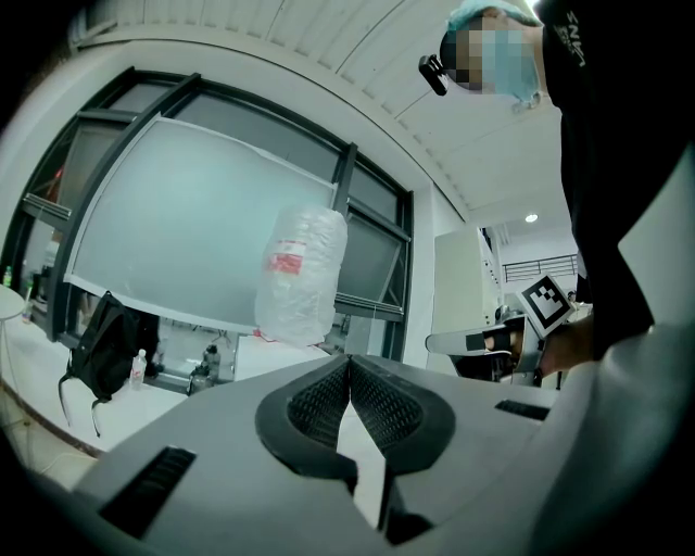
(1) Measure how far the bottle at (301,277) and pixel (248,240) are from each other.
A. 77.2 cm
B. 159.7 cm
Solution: A. 77.2 cm
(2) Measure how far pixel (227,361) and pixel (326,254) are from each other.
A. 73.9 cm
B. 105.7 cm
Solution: B. 105.7 cm
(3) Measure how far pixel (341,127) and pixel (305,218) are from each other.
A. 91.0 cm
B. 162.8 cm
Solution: B. 162.8 cm
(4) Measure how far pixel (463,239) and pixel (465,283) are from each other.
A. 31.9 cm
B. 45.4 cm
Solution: B. 45.4 cm
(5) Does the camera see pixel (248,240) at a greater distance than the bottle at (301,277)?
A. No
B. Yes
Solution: B. Yes
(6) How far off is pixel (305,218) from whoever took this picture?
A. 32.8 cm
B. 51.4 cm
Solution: B. 51.4 cm
